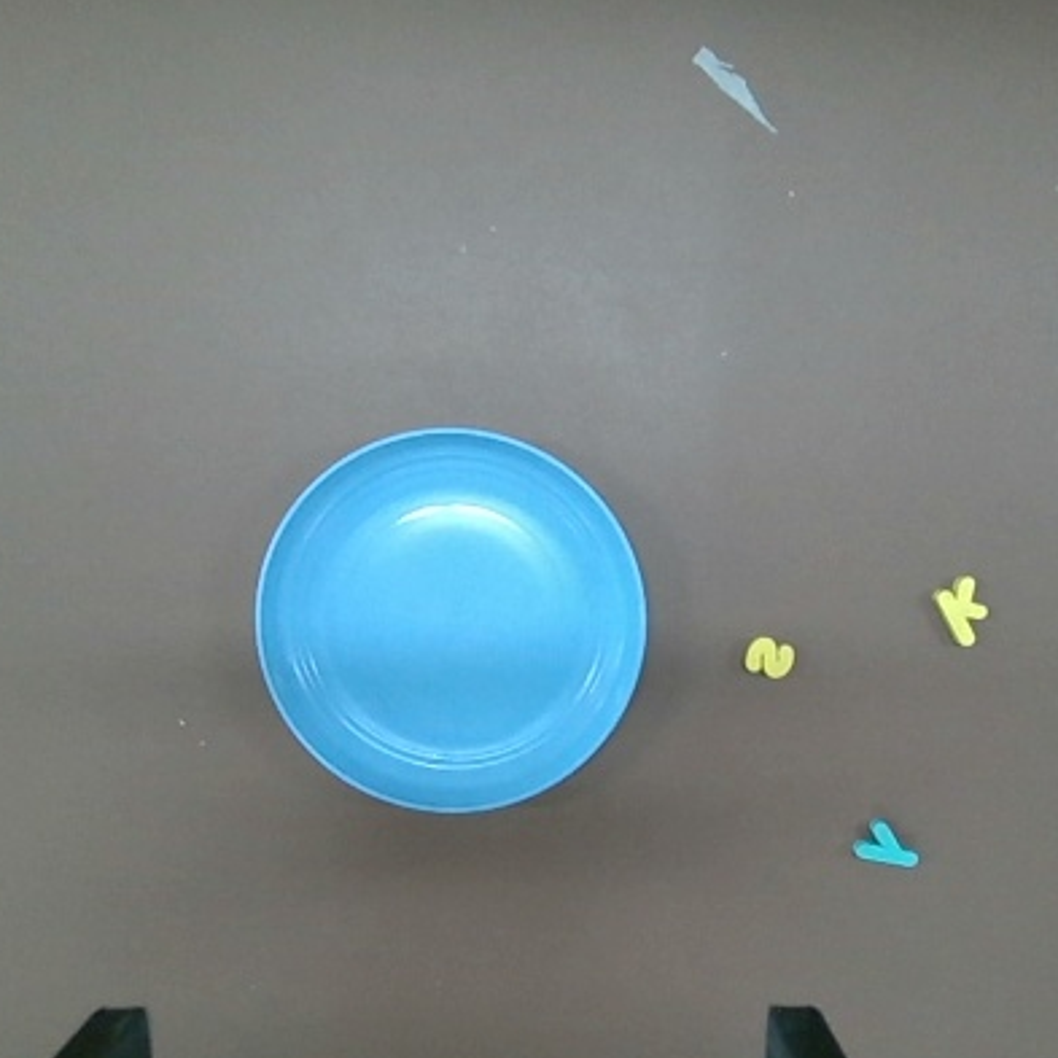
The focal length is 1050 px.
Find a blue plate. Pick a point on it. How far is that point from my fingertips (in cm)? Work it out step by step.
Where the fingertips would meet: at (462, 1030), depth ≈ 16.4 cm
Blue plate: at (450, 590), depth ≈ 54.6 cm
Forward = object depth - fingertip depth = 54.6 - 16.4 = 38.2 cm
Right of the fingertips ≈ -3.0 cm
Down from the fingertips ≈ -8.6 cm
Straight-line distance = √(forward² + right² + down²) = √(38.2² + (-3.0)² + (-8.6)²) = 39.3 cm
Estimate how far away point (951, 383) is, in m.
0.537
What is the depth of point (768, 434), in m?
0.541
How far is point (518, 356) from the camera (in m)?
0.534
